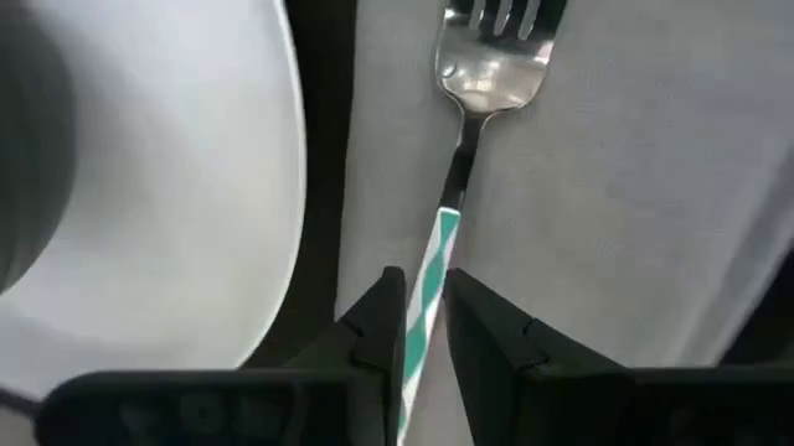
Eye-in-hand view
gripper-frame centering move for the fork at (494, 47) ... 15 millimeters right, 62 millimeters up.
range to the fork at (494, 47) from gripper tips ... 66 millimeters.
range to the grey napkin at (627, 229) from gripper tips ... 60 millimeters.
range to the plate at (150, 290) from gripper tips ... 135 millimeters.
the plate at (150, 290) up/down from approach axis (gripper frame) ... 33 millimeters down.
